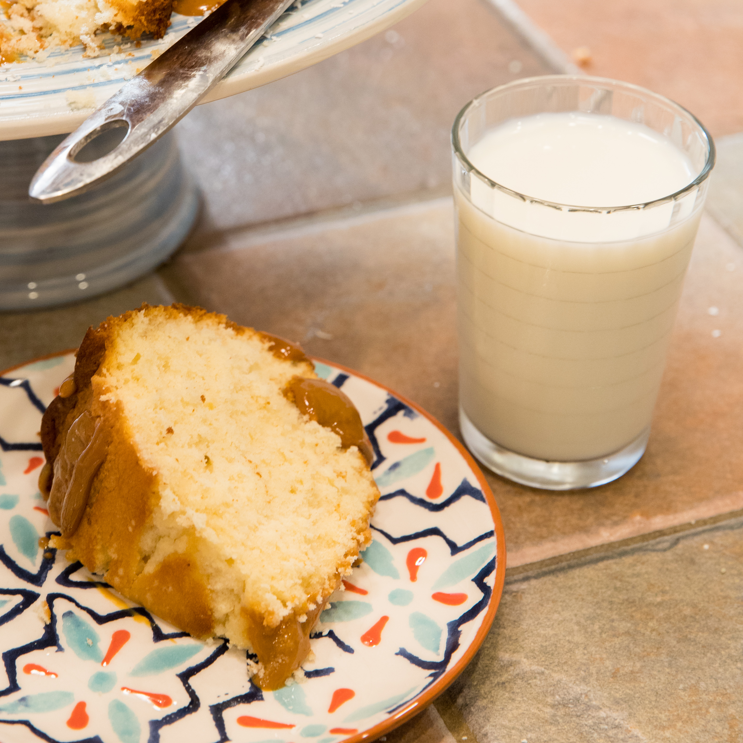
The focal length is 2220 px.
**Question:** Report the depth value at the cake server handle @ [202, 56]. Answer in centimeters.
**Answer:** 62.3 centimeters

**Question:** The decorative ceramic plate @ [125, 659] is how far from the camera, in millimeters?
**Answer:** 569 millimeters

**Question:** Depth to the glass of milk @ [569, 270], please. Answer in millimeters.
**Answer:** 606 millimeters

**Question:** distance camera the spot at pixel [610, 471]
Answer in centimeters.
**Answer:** 64.9 centimeters

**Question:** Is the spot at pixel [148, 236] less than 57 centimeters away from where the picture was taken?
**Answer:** No

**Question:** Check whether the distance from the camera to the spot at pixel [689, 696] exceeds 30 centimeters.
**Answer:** Yes

